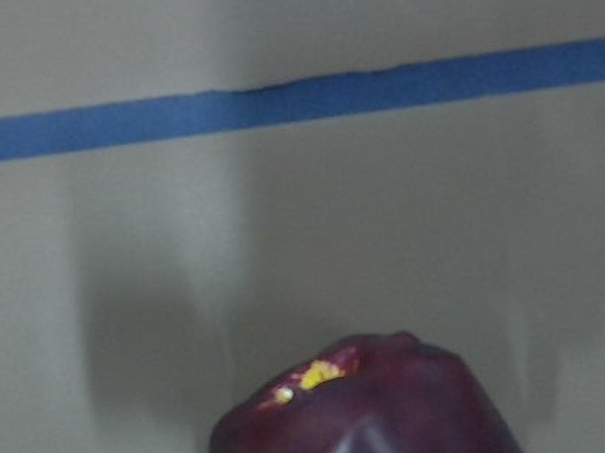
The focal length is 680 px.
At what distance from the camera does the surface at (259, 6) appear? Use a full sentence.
From the lens, the surface at (259, 6) is about 16.2 cm away.
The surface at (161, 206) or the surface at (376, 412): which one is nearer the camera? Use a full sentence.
Depth-wise, of the surface at (161, 206) and the surface at (376, 412), the nearer is the surface at (376, 412).
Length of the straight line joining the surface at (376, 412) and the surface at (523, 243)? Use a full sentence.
The estimated distance from the surface at (523, 243) to the surface at (376, 412) is 6.1 cm.
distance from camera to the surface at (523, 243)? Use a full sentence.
From where the picture was taken, the surface at (523, 243) is about 16.9 cm away.
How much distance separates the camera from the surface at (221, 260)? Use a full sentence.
The distance from the camera to the surface at (221, 260) is 17.1 cm.
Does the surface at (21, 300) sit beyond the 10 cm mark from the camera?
Yes
